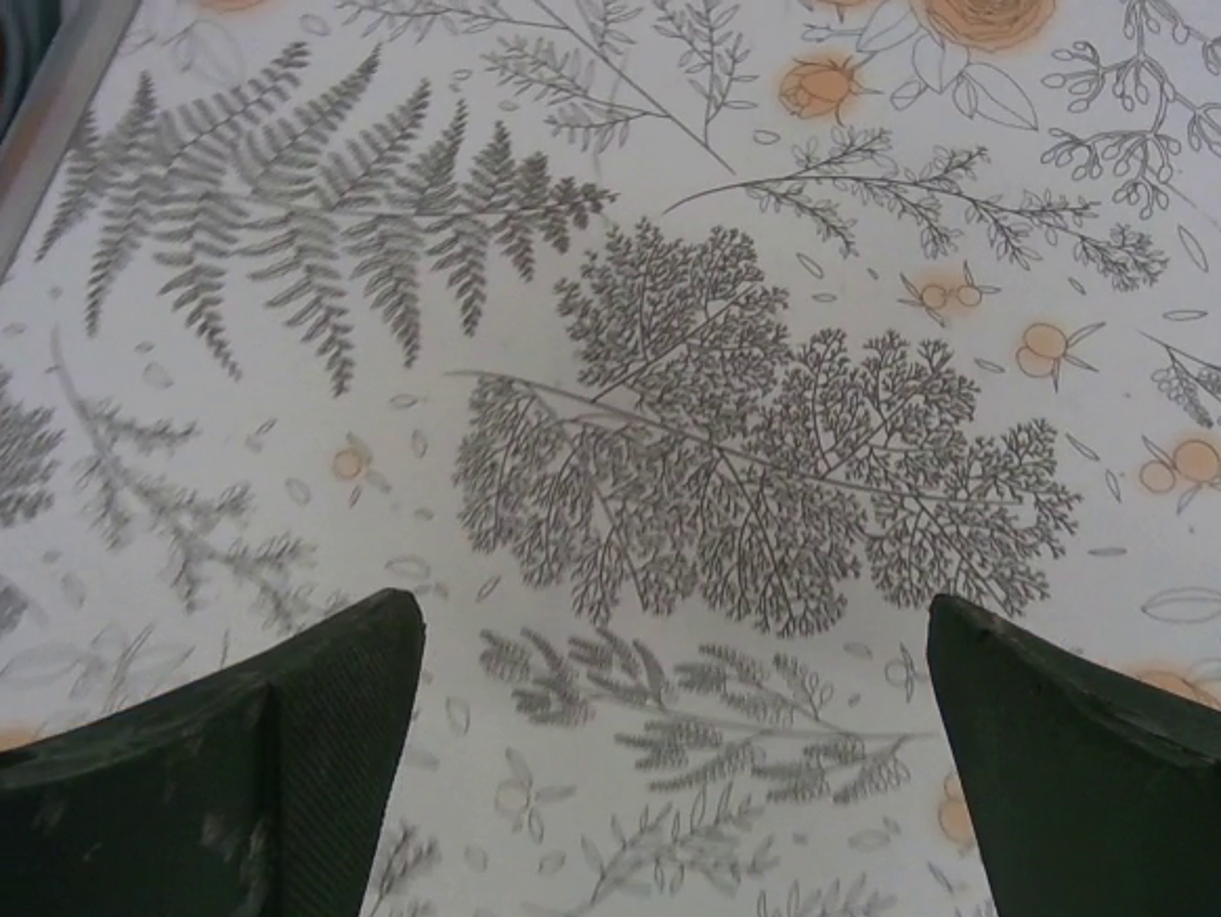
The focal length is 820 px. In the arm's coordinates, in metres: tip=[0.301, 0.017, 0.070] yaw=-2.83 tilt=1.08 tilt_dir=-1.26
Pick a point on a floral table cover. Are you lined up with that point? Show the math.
Floral table cover: at (678, 336)
Going straight down, the gripper lands at: (673, 629)
Error right in the image ≈ 0.001 m
Error up in the image ≈ 0.075 m
Image right, in the arm's axes = (cos(yaw), sin(yaw)) = (cos(-2.83), sin(-2.83)) = (-0.952, -0.307)
Image up, in the arm's axes = (-sin(yaw), cos(yaw)) = (0.307, -0.952)
Move = error right * image right + error up * image up = 0.001 * (-0.952, -0.307) + 0.075 * (0.307, -0.952) = (0.022, -0.072) m
New position = tip + move = (0.301, 0.017) + (0.022, -0.072) = (0.323, -0.055) m
Distance to move = sqrt(0.022^2 + (-0.072)^2) = 0.075 m
Lined up (within 0.02 m)? 0.075 >= 0.02, so no
